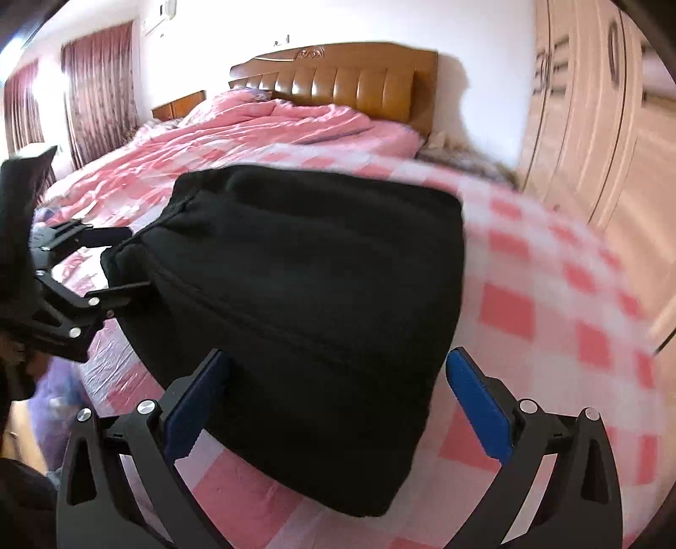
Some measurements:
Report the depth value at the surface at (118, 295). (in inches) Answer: About 4.8in.
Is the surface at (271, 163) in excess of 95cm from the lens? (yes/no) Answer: No.
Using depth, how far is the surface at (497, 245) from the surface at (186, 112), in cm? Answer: The distance is about 345.3cm.
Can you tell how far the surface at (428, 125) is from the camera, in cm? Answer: That's 138.0cm.
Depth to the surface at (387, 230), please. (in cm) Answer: The depth is 17.9cm.
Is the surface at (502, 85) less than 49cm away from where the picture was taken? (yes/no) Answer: No.
